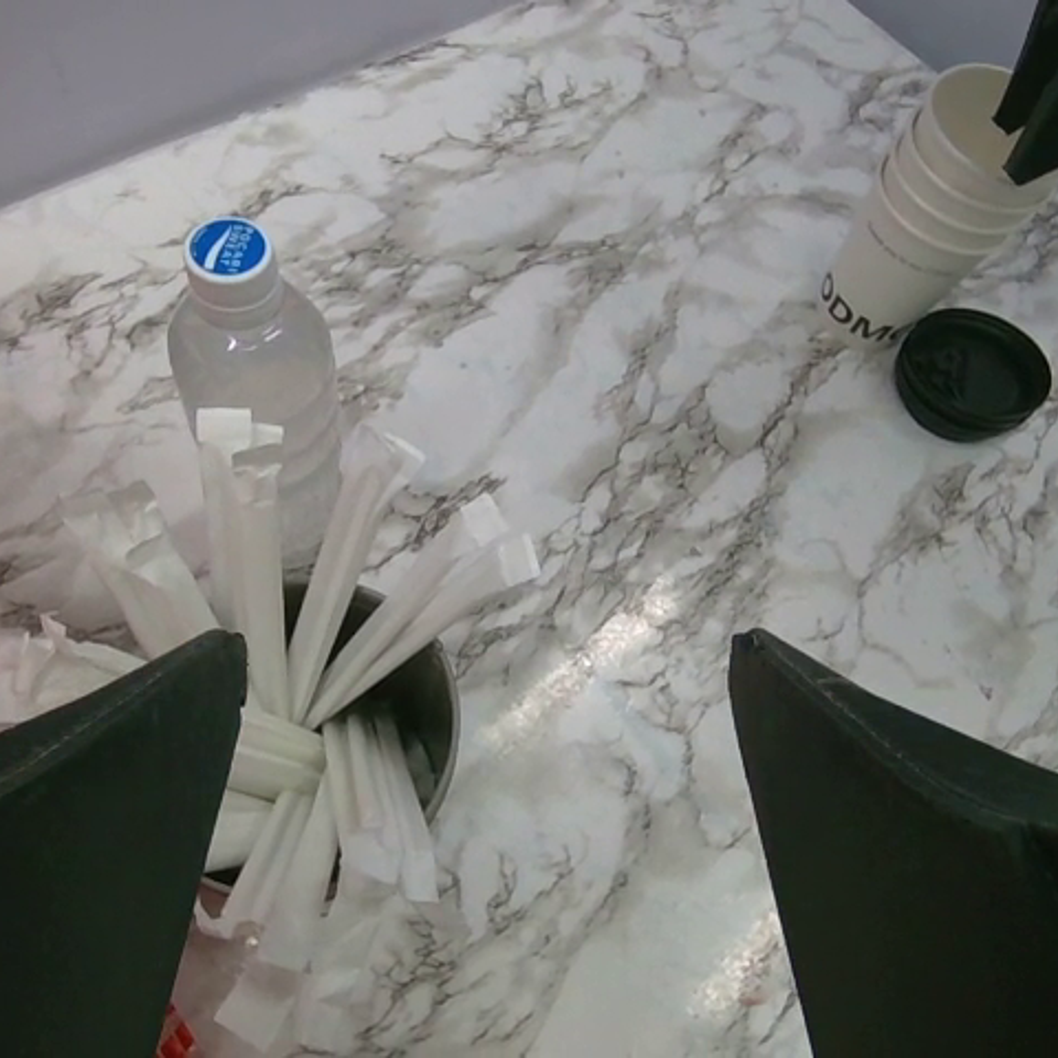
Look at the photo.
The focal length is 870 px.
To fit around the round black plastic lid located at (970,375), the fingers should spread 0.09 meters.
